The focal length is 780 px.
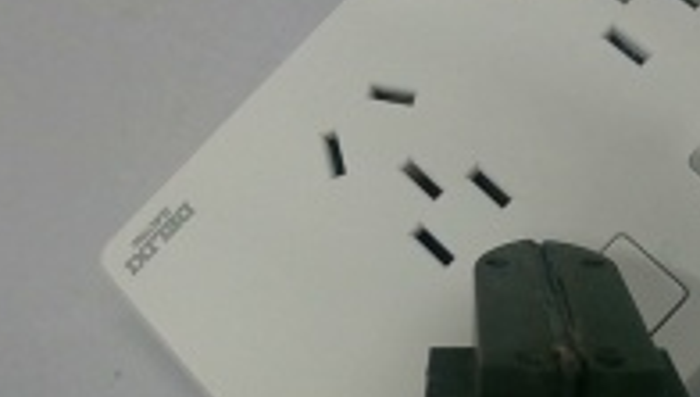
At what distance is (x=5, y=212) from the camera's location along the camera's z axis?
0.180 meters

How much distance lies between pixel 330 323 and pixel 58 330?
0.234 ft

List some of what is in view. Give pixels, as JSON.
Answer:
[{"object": "switch", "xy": [644, 280]}]

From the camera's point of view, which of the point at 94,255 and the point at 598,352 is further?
the point at 94,255

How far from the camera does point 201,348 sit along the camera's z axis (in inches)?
5.17

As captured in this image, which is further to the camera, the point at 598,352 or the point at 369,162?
the point at 369,162

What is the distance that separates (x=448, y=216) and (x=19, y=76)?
0.114m

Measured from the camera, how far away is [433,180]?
0.126 m

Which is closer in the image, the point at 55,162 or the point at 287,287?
the point at 287,287

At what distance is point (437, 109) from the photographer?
0.130 m

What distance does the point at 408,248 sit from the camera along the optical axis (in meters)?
0.124

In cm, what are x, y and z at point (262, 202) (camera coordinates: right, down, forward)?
(-1.4, 0.1, 13.5)

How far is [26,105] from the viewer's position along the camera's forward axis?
0.187m

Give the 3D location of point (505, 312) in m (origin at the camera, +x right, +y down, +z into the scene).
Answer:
(0.017, 0.012, 0.082)

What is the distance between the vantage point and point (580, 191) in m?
0.118

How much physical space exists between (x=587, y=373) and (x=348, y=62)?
8.1 centimetres

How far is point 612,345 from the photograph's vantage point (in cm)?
7.4

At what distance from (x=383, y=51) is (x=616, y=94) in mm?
40
